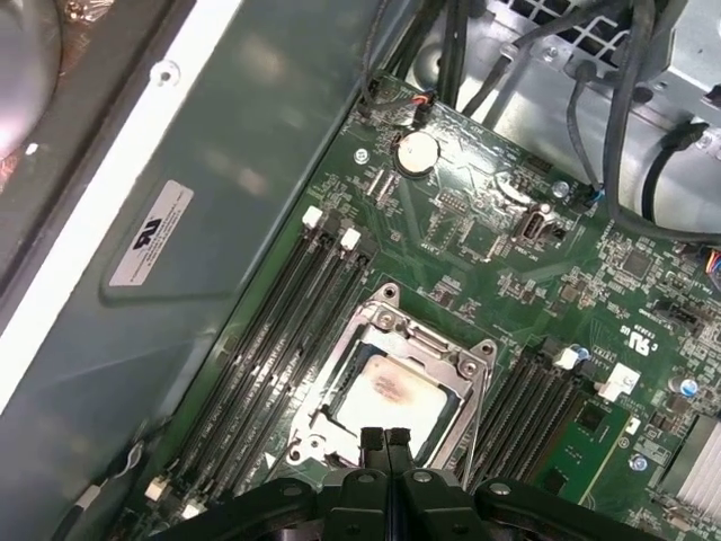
The photo places the surface at (670, 180) at a depth of 0.234 metres.
Between the surface at (219, 122) and the cpu cover at (437, 338), the greater distance from the camera belongs to the cpu cover at (437, 338).
The estimated depth of the motherboard at (506, 248) from the camera is 0.222 metres.
The distance between the lens and the surface at (58, 419) is 0.122 metres.
From the viewpoint of this photo, the surface at (238, 64) is 0.107 metres away.
The cpu cover at (437, 338) lies at a distance from the motherboard at (506, 248) of about 0.057 metres.
